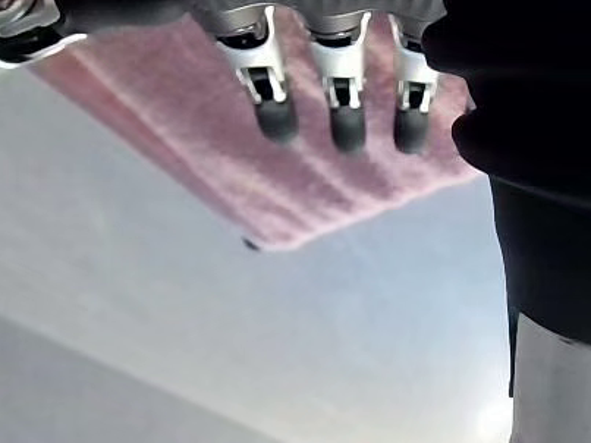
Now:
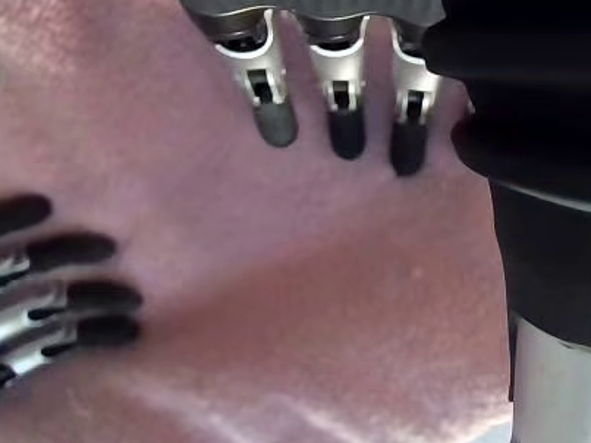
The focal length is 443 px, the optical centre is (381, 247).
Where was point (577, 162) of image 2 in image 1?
on the gripper
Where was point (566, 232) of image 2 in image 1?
on the gripper
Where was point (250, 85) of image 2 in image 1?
on the gripper
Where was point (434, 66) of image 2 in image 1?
on the gripper
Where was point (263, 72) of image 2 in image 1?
on the gripper
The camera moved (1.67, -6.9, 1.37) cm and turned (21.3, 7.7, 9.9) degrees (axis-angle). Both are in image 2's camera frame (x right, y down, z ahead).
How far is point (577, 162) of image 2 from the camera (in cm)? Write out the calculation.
Match in image 1: it moves with the camera, so can't triangulate
Depth ≈ 6.2 cm
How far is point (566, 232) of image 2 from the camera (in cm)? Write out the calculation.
Match in image 1: it moves with the camera, so can't triangulate
Depth ≈ 7.5 cm
